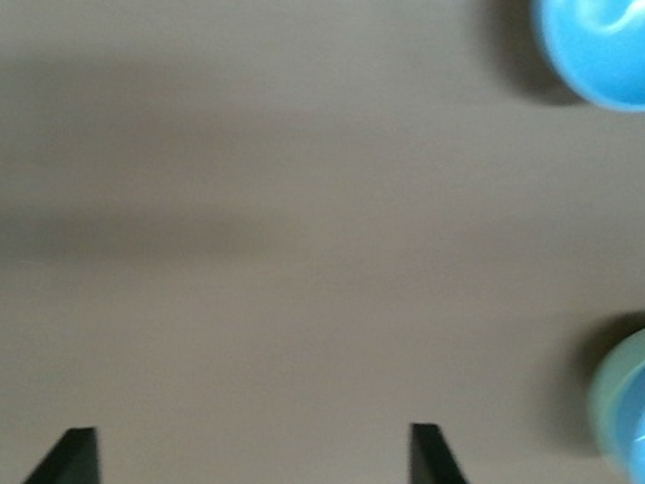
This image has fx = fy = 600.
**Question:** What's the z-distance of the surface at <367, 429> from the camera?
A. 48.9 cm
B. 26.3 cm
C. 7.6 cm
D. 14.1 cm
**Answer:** A

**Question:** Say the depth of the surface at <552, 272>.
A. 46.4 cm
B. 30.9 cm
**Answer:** A

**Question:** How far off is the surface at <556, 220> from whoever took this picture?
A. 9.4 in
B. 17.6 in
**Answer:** B

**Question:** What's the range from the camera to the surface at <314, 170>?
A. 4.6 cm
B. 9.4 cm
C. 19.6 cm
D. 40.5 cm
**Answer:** D

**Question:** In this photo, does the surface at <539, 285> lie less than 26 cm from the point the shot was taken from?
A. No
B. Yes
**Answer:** A

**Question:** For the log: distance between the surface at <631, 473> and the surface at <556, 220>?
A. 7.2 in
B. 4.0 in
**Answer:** A

